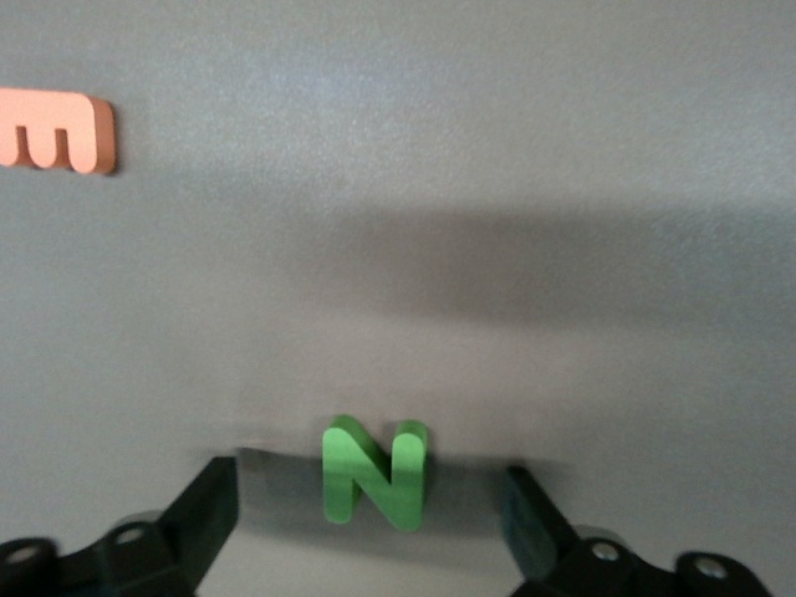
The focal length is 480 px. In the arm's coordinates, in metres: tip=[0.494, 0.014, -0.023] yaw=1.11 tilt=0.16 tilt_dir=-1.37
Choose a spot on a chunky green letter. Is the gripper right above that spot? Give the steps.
Chunky green letter: pixel (374, 473)
Going straight down, the gripper lands at: (371, 486)
Error right in the image: about 0.006 m
Error up in the image: about 0.017 m
Image right, in the arm's axes = (cos(yaw), sin(yaw)) = (cos(1.11), sin(1.11)) = (0.445, 0.896)
Image up, in the arm's axes = (-sin(yaw), cos(yaw)) = (-0.896, 0.445)
Move = error right * image right + error up * image up = 0.006 * (0.445, 0.896) + 0.017 * (-0.896, 0.445) = (-0.013, 0.013) m
New position = tip + move = (0.494, 0.014) + (-0.013, 0.013) = (0.481, 0.027) m
Distance to move = sqrt((-0.013)^2 + 0.013^2) = 0.018 m
Lined up (within 0.02 m)? 0.018 < 0.02, so yes
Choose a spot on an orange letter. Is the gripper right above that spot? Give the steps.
Orange letter: pixel (56, 132)
Going straight down, the gripper lands at: (371, 486)
Error right in the image: about -0.078 m
Error up in the image: about 0.115 m
Image right, in the arm's axes = (cos(yaw), sin(yaw)) = (cos(1.11), sin(1.11)) = (0.445, 0.896)
Image up, in the arm's axes = (-sin(yaw), cos(yaw)) = (-0.896, 0.445)
Move = error right * image right + error up * image up = -0.078 * (0.445, 0.896) + 0.115 * (-0.896, 0.445) = (-0.138, -0.019) m
New position = tip + move = (0.494, 0.014) + (-0.138, -0.019) = (0.356, -0.005) m
Distance to move = sqrt((-0.138)^2 + (-0.019)^2) = 0.139 m
Lined up (within 0.02 m)? 0.139 >= 0.02, so no
